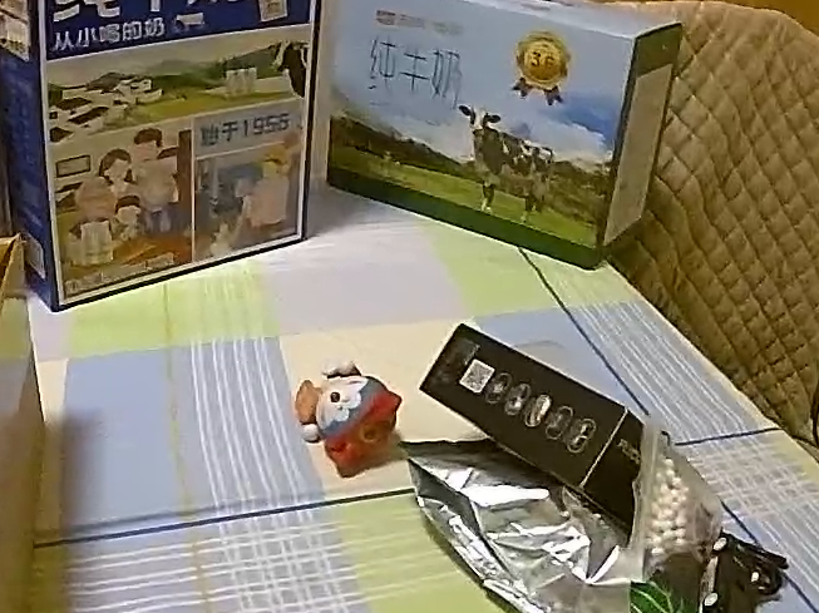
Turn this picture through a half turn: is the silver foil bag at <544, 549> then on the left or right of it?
left
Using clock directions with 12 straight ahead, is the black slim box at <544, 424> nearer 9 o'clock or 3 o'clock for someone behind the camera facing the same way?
3 o'clock
